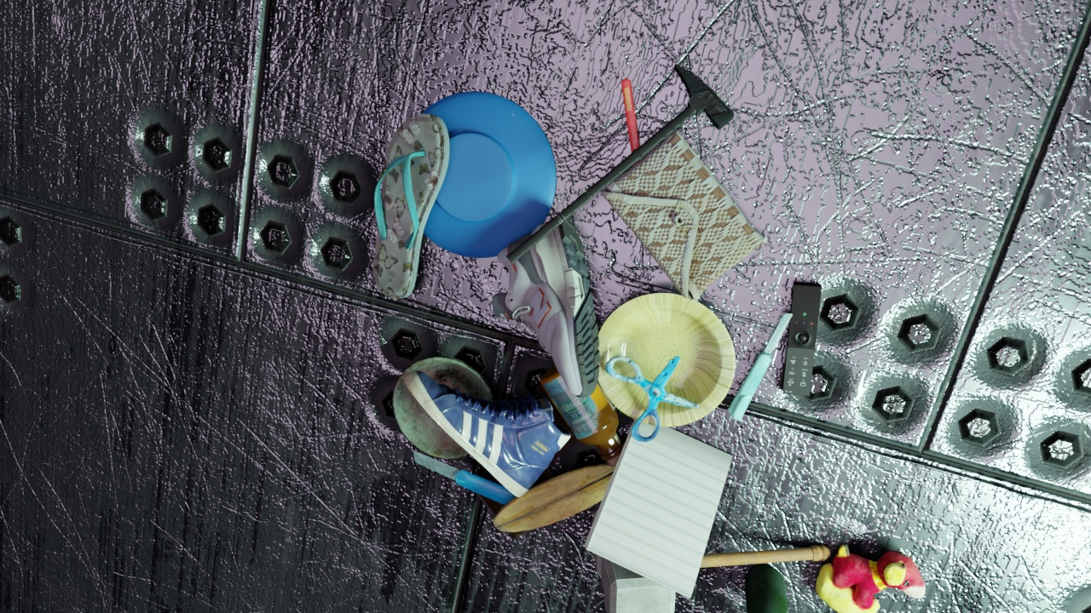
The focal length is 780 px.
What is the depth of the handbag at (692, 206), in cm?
98.2
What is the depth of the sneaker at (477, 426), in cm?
105.5
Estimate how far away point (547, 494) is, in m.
1.083
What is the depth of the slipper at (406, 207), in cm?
106.3
